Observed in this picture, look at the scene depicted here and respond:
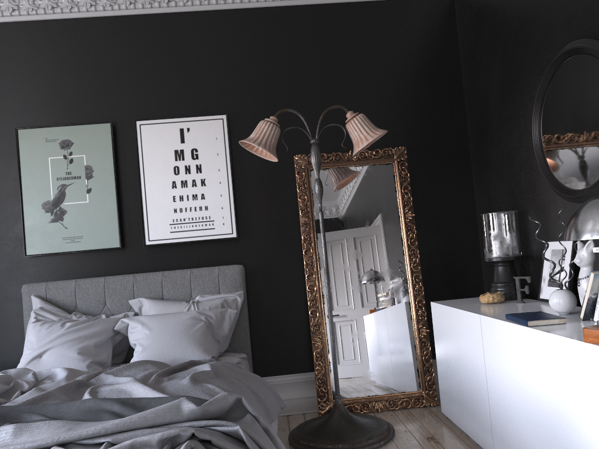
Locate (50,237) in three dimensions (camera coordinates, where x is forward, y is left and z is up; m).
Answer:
(4.29, 2.06, -0.02)

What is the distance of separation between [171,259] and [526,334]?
114 inches

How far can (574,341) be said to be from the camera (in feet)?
6.94

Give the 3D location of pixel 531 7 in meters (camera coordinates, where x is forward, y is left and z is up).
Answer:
(3.41, -1.53, 1.50)

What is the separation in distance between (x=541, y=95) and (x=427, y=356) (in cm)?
219

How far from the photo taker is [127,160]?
4410 millimetres

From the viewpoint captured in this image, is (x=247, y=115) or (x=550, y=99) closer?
(x=550, y=99)

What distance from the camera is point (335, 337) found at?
429cm

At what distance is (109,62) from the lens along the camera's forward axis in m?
4.44

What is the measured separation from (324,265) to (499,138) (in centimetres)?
169

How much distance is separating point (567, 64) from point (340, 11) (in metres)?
2.19

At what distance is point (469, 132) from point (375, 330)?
193 centimetres

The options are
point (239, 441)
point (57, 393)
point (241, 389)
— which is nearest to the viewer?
point (239, 441)

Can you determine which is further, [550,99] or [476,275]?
[476,275]

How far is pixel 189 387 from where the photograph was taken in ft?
8.98

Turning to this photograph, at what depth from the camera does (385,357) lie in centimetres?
429

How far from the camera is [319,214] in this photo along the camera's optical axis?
3.81 meters

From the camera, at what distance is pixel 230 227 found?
4391 mm

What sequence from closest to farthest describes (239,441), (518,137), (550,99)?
1. (239,441)
2. (550,99)
3. (518,137)

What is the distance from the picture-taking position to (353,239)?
441cm

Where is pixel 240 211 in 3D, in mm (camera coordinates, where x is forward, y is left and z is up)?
(4451, 505, 197)

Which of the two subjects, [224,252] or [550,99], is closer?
[550,99]

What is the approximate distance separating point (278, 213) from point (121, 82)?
5.73 ft
